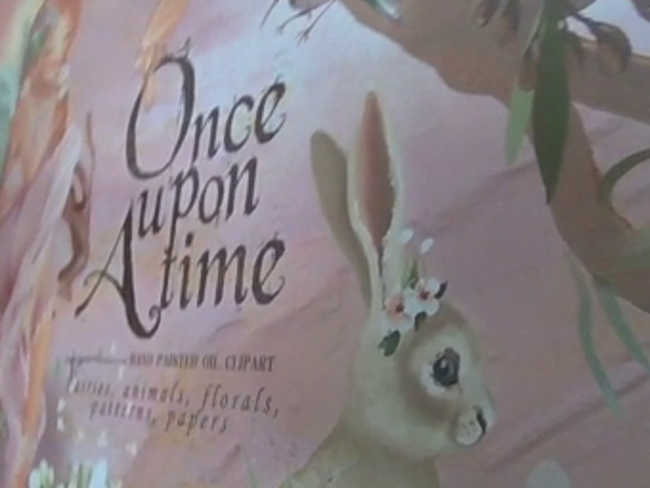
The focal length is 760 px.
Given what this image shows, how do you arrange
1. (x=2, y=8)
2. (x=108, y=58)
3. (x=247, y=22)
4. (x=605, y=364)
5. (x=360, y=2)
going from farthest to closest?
1. (x=2, y=8)
2. (x=108, y=58)
3. (x=247, y=22)
4. (x=360, y=2)
5. (x=605, y=364)

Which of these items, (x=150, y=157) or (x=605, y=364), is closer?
(x=605, y=364)

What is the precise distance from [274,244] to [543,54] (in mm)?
51

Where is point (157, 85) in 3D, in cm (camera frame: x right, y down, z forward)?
(-3.5, -3.3, 16.1)

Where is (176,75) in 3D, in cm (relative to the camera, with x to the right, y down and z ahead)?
(-3.0, -3.4, 15.6)

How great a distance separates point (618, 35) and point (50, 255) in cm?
14.2

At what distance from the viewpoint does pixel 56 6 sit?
0.22 m

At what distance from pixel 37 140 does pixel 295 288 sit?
12.3 cm

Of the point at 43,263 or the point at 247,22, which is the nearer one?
the point at 247,22

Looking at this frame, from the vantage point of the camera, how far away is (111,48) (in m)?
0.18

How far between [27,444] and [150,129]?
76mm

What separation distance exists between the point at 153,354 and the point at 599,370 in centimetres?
8.6

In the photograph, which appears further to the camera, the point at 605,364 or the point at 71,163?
the point at 71,163

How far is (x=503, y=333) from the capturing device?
0.09 meters

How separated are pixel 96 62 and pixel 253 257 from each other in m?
0.09

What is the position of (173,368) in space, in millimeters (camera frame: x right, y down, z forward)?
(-27, 22, 133)

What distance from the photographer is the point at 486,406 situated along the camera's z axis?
8.5 cm

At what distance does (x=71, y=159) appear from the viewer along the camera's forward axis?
18.6 centimetres

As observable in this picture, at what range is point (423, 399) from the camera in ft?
0.30

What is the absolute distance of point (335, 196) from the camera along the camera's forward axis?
0.11 m

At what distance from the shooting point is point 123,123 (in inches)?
6.65

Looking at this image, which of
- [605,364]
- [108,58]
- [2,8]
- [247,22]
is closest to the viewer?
[605,364]

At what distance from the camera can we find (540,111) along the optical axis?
0.292 ft
